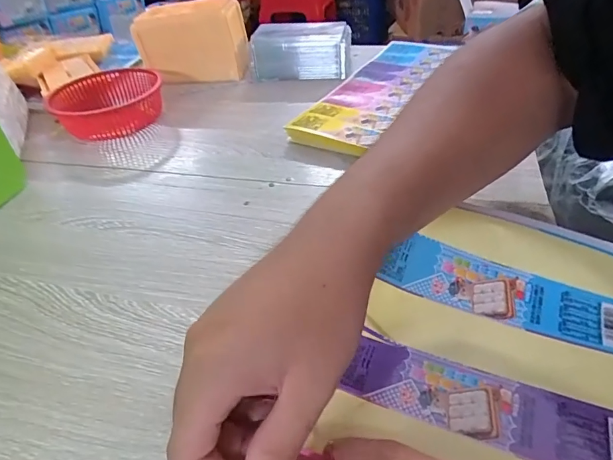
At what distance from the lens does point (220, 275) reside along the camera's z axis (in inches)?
12.67

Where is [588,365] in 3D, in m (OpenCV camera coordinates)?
(0.162, 0.078, 0.244)

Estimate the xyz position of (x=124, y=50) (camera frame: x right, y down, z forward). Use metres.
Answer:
(-0.330, -0.327, 0.771)

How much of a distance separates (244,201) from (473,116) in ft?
0.69

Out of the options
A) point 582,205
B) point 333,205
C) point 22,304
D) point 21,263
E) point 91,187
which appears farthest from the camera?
point 582,205

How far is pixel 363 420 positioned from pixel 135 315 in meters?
0.17

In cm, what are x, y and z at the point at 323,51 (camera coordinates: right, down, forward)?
(2.3, -24.2, 57.3)

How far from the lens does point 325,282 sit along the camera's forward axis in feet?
0.63

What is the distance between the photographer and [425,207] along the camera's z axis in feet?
0.80

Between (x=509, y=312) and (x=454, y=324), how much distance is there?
1.47 inches

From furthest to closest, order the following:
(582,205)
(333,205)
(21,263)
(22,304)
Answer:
1. (582,205)
2. (21,263)
3. (22,304)
4. (333,205)

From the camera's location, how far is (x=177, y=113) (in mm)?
555

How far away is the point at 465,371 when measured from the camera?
0.806 feet

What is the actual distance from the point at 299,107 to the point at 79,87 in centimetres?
29.5

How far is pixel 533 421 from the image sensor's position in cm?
22.3

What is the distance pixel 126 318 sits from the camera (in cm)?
29.9

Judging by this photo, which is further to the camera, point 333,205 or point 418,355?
point 418,355

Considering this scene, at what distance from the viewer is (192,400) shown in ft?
0.57

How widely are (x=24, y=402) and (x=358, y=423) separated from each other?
0.657ft

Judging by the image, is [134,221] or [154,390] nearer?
[154,390]

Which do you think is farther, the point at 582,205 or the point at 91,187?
the point at 582,205

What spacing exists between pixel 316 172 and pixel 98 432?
27.6 centimetres

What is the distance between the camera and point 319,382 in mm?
179
